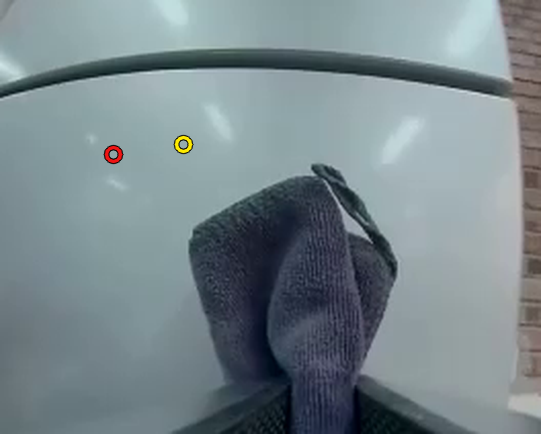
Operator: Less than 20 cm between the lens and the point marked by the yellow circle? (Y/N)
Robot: Y
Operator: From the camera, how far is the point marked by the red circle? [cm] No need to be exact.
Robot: About 16 cm
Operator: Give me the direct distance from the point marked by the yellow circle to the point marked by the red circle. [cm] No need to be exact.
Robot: About 4 cm
